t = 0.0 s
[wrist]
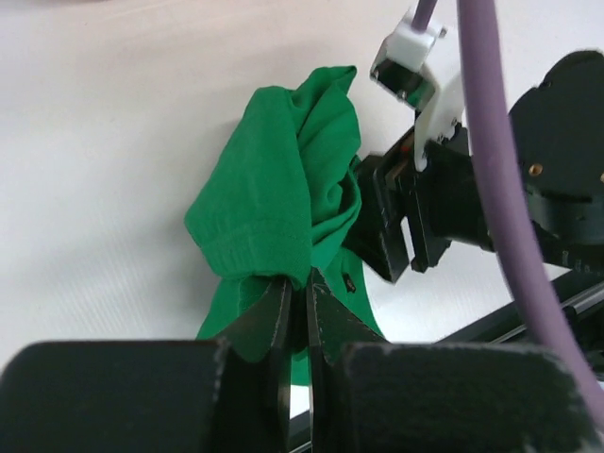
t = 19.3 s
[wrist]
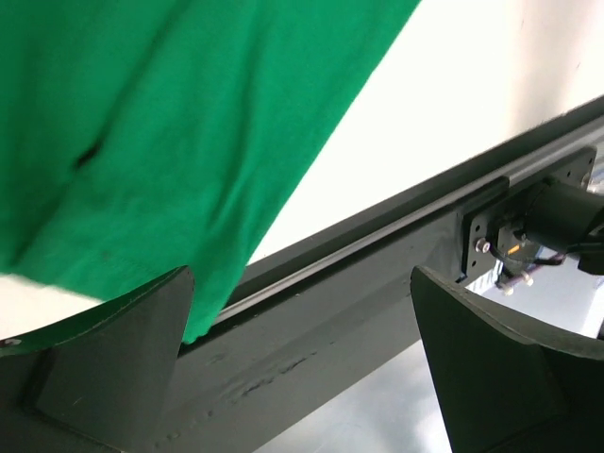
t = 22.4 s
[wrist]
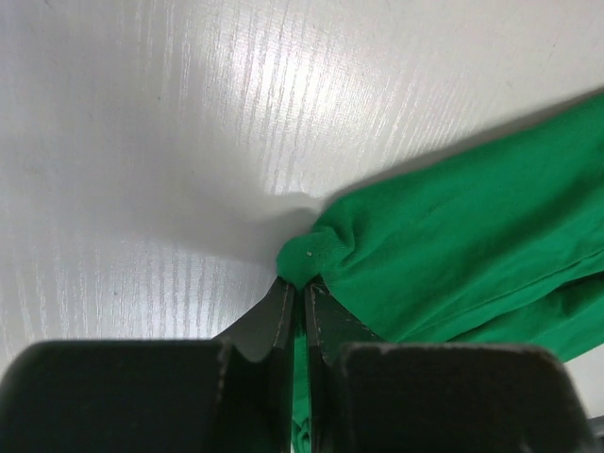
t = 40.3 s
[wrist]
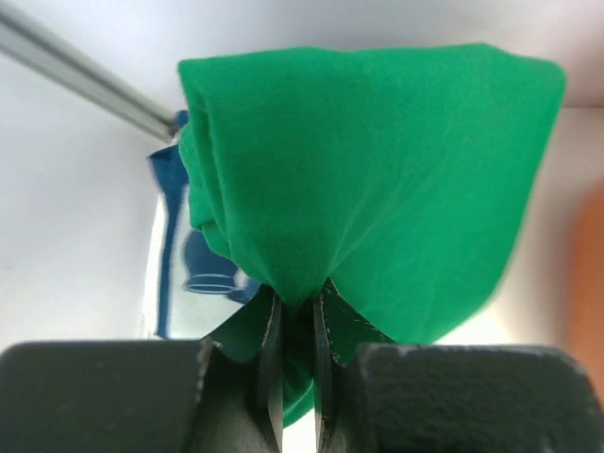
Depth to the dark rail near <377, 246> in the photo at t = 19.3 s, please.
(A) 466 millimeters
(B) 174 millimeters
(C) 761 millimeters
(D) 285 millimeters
(D)
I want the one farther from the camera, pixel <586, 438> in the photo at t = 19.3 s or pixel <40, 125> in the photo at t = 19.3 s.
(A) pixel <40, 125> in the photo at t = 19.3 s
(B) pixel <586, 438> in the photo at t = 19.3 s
(A)
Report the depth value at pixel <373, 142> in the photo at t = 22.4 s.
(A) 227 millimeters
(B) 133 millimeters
(B)
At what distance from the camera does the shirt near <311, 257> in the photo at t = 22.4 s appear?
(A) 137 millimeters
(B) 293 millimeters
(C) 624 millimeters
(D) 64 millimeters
(A)
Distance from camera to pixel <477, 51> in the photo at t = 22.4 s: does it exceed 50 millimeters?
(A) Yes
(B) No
(A)
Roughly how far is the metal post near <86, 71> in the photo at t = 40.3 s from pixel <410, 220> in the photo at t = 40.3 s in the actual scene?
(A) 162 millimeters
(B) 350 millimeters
(B)
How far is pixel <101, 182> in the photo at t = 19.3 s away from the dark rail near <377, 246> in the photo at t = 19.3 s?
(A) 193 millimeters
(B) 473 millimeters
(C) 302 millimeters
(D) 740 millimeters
(A)
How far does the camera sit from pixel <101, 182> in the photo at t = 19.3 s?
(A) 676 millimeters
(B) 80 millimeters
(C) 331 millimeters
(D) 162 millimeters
(D)
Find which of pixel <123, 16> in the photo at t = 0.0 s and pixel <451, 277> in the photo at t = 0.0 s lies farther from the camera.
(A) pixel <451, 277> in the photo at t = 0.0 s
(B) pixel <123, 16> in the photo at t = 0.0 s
(A)
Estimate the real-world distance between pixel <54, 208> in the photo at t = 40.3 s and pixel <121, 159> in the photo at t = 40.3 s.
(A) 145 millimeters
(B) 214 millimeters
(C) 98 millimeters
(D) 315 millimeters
(C)
